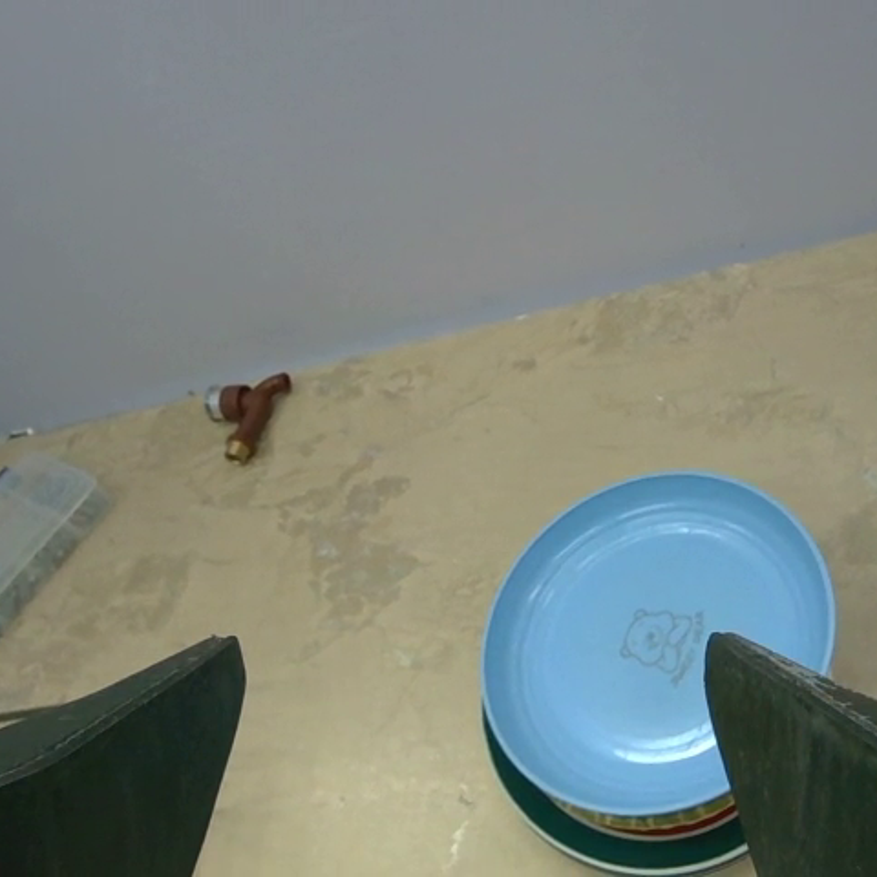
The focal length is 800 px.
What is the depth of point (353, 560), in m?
0.643
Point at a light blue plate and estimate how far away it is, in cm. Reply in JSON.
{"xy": [678, 558], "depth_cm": 46.4}
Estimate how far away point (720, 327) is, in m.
0.659
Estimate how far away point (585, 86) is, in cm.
60.6
